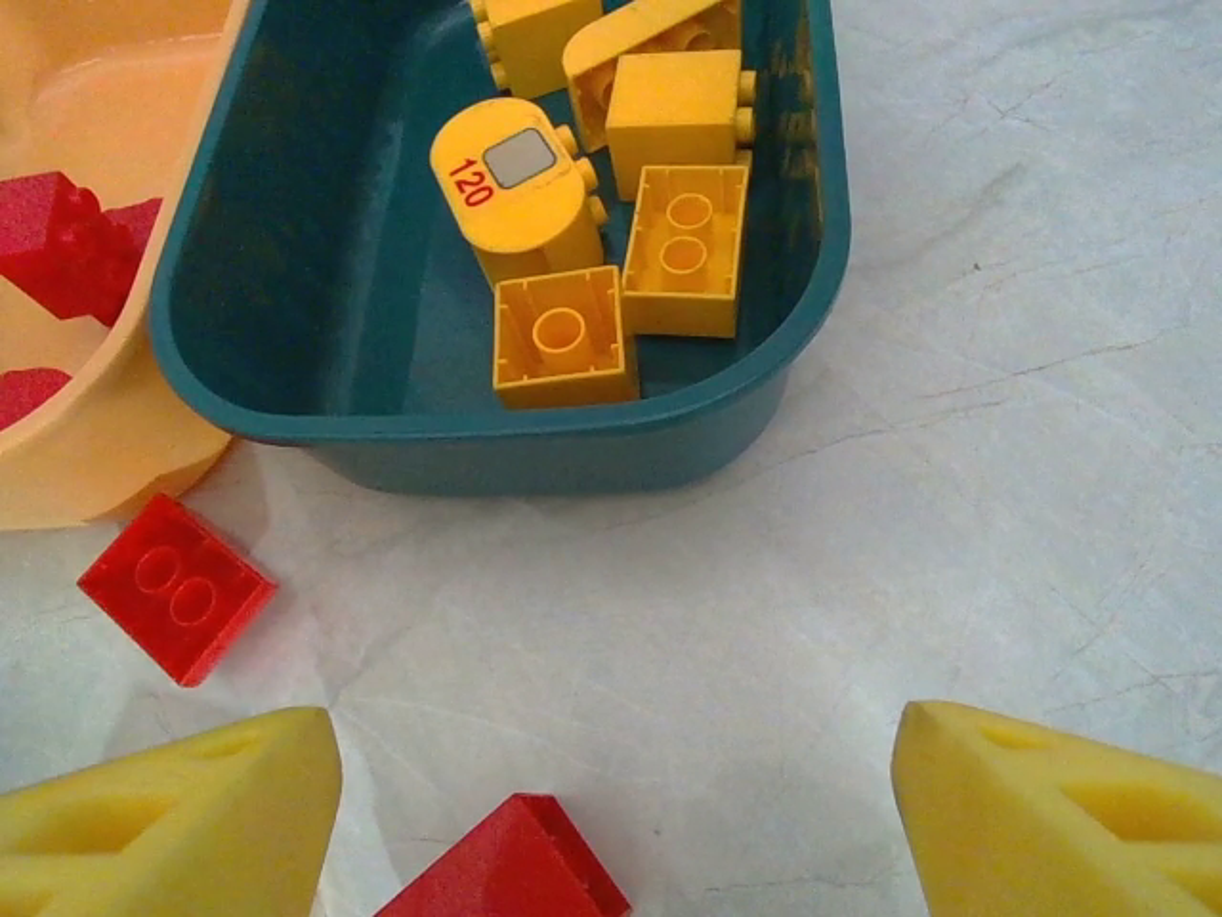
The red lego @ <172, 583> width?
About 1.3 inches
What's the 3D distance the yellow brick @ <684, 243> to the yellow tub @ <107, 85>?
About 11.0 inches
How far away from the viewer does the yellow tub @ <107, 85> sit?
About 12.6 inches
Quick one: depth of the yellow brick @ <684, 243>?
About 8.4 inches
